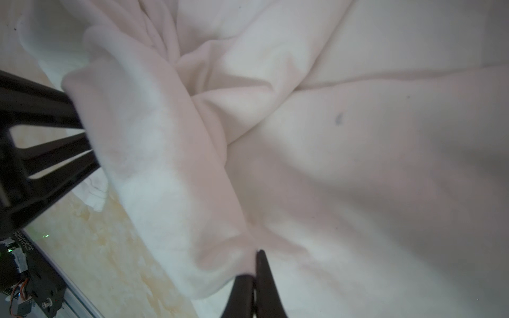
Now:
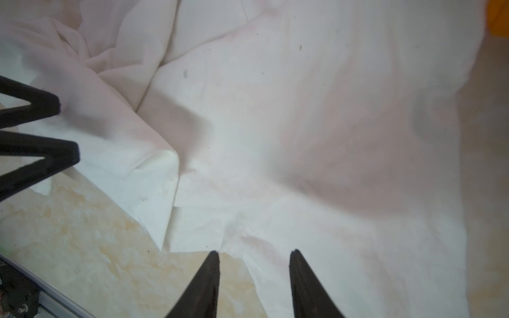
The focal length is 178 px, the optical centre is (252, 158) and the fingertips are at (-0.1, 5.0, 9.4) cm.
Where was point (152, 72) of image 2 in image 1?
[279, 101]
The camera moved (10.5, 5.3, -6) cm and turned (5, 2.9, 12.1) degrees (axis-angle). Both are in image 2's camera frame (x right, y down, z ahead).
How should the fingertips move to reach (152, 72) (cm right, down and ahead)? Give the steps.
In image 1: (279, 101)
Lens distortion: small
With the camera's turn undone = (279, 101) rotated by (-5, -2.9, -12.1) degrees = (259, 115)
Parallax in x = 259 - 152 = 107 px
Pixels from centre = 259 - 252 = 7 px
Depth = (focal length · move right - pixels from centre · move ahead) / parallax = (178 · 10.5 - 7 · (-6)) / 107 = (1869 - (-42)) / 107 = 1911 / 107 = 17.9 cm
Right of the camera ≈ -10.1 cm
Down from the camera ≈ -8.1 cm
Offset = (right, down, depth) - fingertips = (-10.1, -8.1, 17.9) - (-0.1, 5.0, 9.4) = (-10.0, -13.1, 8.5) cm
Between the fingers? no
